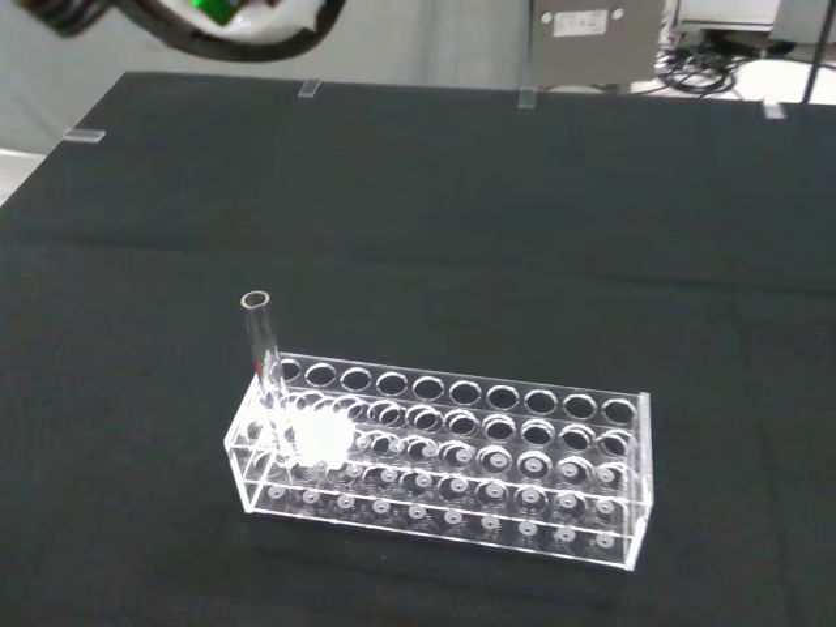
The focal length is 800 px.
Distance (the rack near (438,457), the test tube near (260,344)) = 13.8 cm
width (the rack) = 10.4 cm
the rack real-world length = 24.8 cm
